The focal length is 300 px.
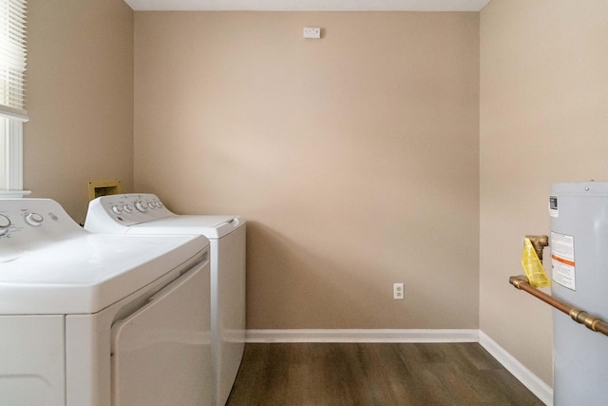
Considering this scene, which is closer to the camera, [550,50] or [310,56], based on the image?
[550,50]

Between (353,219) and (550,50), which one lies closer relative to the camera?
(550,50)

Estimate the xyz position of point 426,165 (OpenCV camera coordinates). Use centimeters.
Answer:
(90, -27, 221)

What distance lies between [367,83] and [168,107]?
1.48 m

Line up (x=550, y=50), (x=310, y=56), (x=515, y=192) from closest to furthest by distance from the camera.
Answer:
(x=550, y=50), (x=515, y=192), (x=310, y=56)

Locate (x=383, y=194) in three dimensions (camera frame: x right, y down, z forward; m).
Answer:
(0.58, -0.06, 2.22)

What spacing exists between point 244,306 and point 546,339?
177cm

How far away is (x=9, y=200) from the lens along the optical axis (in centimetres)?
111

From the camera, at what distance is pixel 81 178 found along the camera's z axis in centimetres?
172

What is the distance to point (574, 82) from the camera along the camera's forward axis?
1.41 metres

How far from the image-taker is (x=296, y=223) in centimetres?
222

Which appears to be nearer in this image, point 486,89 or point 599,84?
point 599,84

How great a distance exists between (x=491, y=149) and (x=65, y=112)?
2596mm

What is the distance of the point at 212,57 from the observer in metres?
2.21

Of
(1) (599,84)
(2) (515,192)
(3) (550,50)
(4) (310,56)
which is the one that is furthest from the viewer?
(4) (310,56)

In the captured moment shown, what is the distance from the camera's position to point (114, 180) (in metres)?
2.02

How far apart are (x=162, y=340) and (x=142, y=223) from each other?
936 millimetres

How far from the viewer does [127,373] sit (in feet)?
2.23

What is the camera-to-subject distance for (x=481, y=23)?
2189 millimetres

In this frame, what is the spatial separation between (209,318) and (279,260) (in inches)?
38.7

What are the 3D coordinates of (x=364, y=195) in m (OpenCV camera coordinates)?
(0.44, -0.06, 2.22)

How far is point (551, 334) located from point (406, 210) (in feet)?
3.45

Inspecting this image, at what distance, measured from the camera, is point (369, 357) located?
200 centimetres
